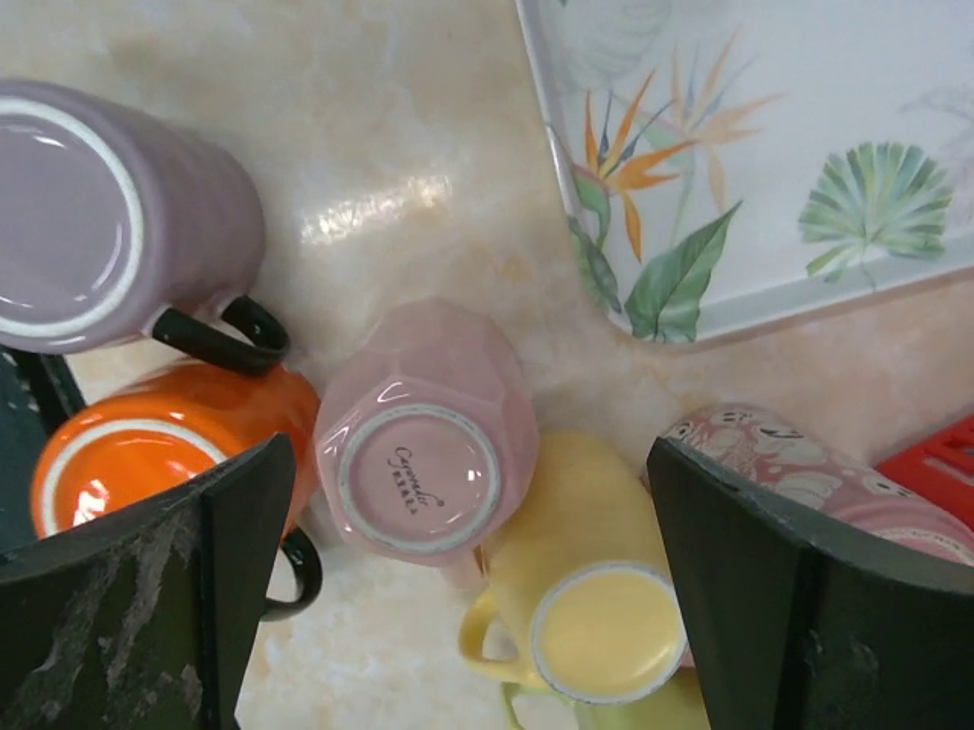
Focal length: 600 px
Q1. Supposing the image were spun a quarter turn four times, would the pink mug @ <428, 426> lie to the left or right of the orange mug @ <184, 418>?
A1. Right.

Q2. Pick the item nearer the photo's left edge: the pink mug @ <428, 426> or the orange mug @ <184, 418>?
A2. The orange mug.

